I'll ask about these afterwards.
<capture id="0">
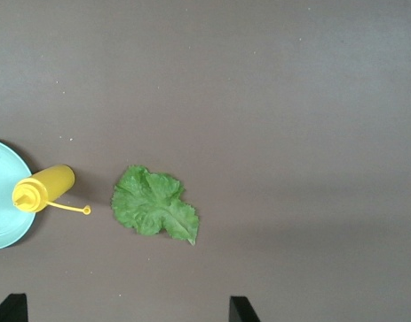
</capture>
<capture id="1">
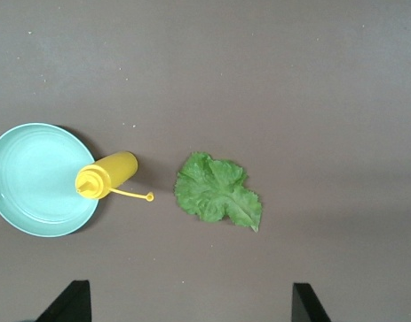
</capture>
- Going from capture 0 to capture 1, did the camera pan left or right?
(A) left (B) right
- (A)
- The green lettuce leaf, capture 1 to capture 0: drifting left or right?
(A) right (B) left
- (B)
